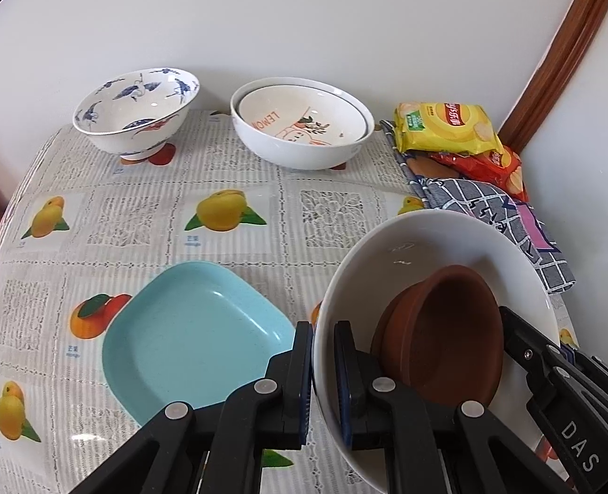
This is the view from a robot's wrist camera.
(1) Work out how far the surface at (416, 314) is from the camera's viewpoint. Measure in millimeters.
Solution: Estimated at 89 millimeters.
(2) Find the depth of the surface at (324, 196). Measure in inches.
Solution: The camera is 14 inches from the surface at (324, 196).
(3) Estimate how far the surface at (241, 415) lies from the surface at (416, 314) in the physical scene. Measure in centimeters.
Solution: Close to 6 centimeters.
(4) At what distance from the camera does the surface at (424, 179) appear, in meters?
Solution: The surface at (424, 179) sits about 0.38 meters away.
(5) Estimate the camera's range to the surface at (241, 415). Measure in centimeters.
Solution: Estimated at 6 centimeters.
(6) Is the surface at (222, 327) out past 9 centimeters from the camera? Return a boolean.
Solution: true
